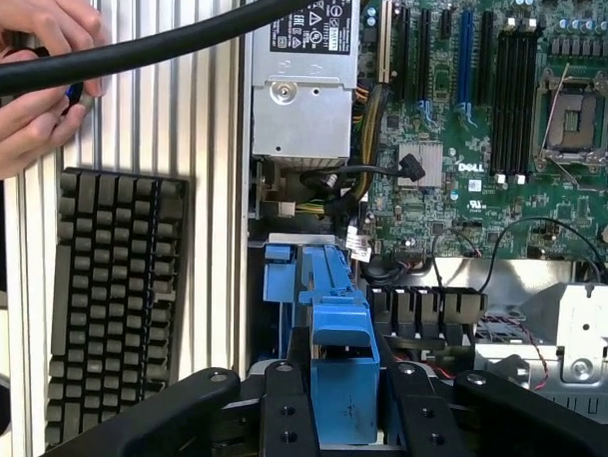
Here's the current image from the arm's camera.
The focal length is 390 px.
Along the viewing direction, how far away is the blue carrier at pixel (344,370)? Roughly is fine. Write numbers in words.
eleven centimetres

How far is the point at (281,260) from where the picture was taken? Roughly is fine. Write numbers in words.
twenty-seven centimetres

What's the distance from my viewpoint to the point at (340,112)? Roughly is fine. Write numbers in words.
twenty-five centimetres

depth of the point at (556,142)
Roughly is fine. Write numbers in words.
forty centimetres

Looking at this photo, what's the depth of the keyboard at pixel (112,296)? Roughly is fine. Write numbers in words.
forty centimetres

What's the camera's distance to the point at (152,271)? Roughly is fine. Write numbers in words.
forty centimetres

How far away does the point at (341,204) sit from the point where this was shot? Roughly is fine. Write numbers in words.
thirty-three centimetres

How far off is the point at (283,349) from whoever took this picture? Roughly is fine. Write numbers in words.
thirty centimetres

